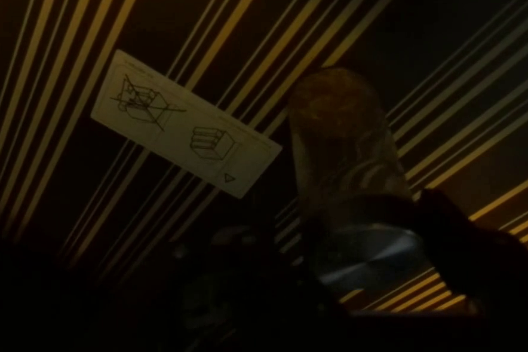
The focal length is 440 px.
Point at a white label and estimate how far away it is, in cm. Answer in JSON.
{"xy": [148, 108], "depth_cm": 24.0}
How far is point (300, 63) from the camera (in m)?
0.210
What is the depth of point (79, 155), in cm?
27.0
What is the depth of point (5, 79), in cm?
24.2
